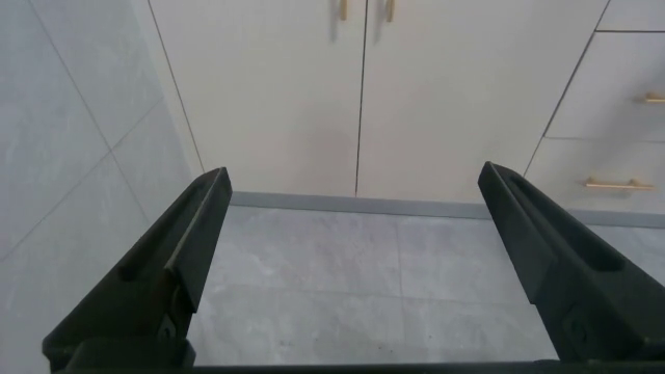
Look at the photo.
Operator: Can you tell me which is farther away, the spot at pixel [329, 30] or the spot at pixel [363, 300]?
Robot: spot at pixel [363, 300]
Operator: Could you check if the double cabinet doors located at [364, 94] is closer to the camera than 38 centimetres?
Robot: No
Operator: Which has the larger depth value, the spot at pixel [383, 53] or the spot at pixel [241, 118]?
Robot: spot at pixel [241, 118]
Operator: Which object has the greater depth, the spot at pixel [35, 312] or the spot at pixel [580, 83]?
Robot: spot at pixel [580, 83]
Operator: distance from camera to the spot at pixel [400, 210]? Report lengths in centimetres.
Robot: 100.6
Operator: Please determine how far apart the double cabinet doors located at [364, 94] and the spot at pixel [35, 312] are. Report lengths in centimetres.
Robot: 65.9
